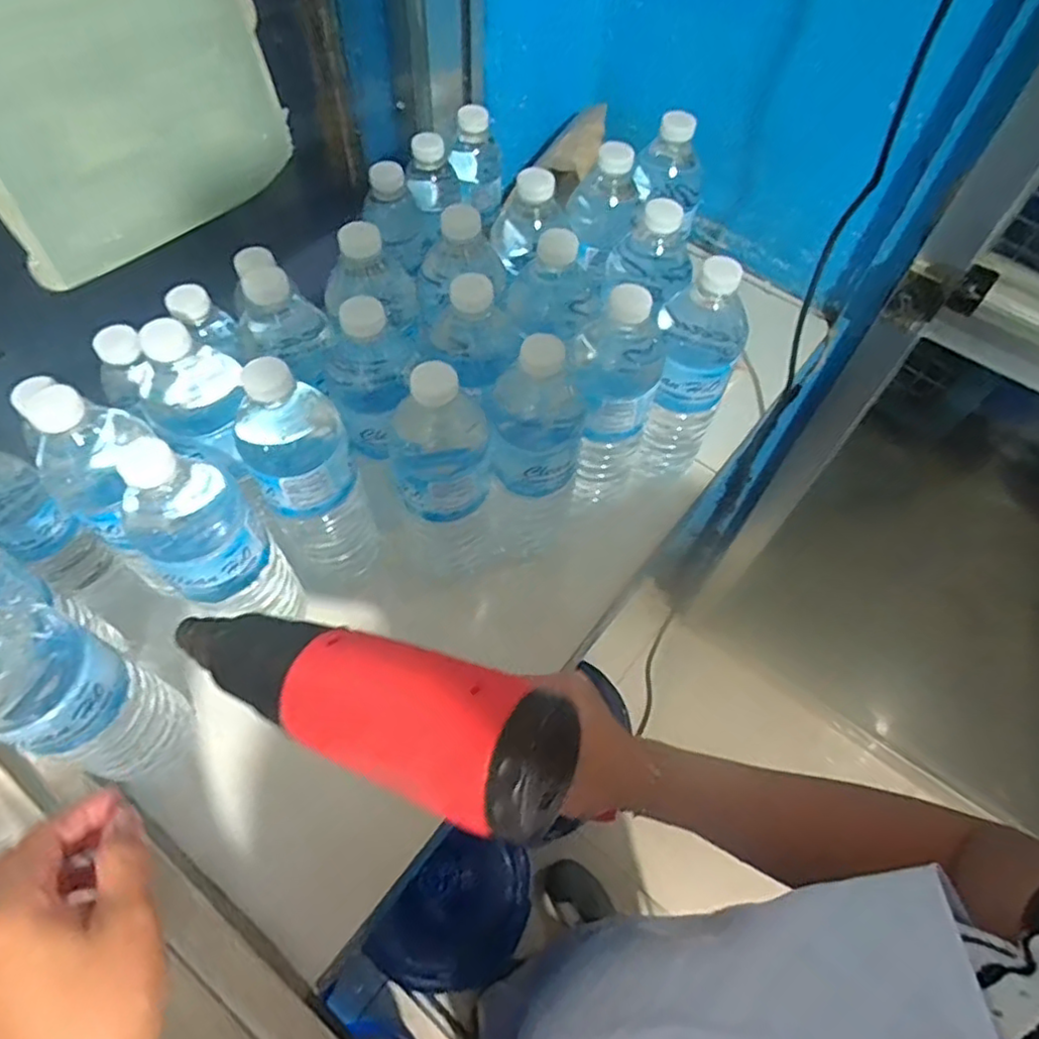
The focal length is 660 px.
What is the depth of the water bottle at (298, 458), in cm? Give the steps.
Edge pixels: (257, 357), (355, 580)
Real size ≈ 19.5 cm
Apparent size = √((355 - 257)² + (580 - 357)²) = 244 px
Distance from the camera = focal length × real size / apparent size = 660 × 19.5 / 244 = 52.7 cm
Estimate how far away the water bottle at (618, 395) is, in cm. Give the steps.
Edge pixels: (616, 285), (615, 495)
Real size ≈ 18.3 cm
Apparent size = √((616 - 615)² + (495 - 285)²) = 210 px
Distance from the camera = focal length × real size / apparent size = 660 × 18.3 / 210 = 57.5 cm
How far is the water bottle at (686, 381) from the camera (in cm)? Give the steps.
Edge pixels: (713, 255), (677, 476)
Real size ≈ 20.2 cm
Apparent size = √((713 - 677)² + (476 - 255)²) = 224 px
Distance from the camera = focal length × real size / apparent size = 660 × 20.2 / 224 = 59.5 cm
